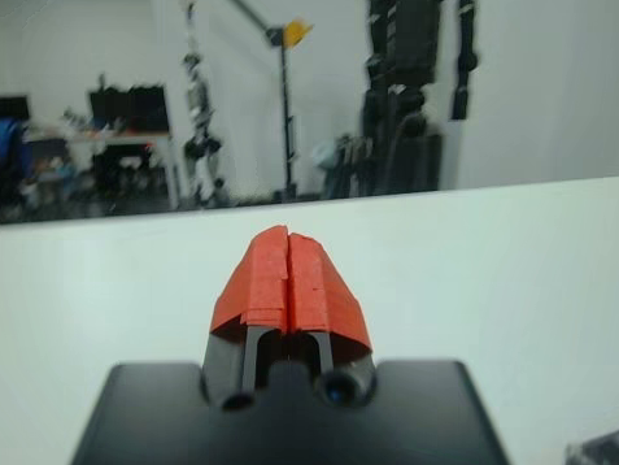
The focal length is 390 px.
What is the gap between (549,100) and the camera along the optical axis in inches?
94.13

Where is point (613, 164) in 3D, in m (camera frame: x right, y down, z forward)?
(1.842, -0.407, 2.508)

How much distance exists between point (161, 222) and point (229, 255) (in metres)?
0.178

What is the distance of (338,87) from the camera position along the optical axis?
8.817 feet

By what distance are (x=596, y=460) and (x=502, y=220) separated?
0.383 m

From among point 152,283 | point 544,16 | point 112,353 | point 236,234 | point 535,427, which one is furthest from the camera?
point 544,16

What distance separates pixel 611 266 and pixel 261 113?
256.6 cm

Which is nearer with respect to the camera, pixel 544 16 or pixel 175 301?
pixel 175 301

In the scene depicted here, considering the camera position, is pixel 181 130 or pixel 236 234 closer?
pixel 236 234

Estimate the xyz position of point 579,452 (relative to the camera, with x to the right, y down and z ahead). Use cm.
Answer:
(10.2, 8.3, 14.3)

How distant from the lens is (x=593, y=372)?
0.221m

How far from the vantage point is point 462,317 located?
0.906 feet

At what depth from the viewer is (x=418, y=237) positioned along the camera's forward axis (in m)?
0.435

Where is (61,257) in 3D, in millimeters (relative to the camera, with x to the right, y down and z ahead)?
(-270, 27, 412)

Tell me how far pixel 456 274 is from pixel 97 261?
1.150 ft

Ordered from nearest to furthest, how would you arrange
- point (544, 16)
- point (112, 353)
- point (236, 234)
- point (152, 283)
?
point (112, 353) < point (152, 283) < point (236, 234) < point (544, 16)

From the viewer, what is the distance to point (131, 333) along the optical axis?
266 millimetres

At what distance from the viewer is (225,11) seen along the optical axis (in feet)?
8.247

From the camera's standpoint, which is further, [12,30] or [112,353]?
[12,30]

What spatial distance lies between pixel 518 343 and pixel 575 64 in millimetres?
2687

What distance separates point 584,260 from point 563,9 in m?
2.512

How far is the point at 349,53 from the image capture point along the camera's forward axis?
2.640 m

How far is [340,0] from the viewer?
8.387 ft
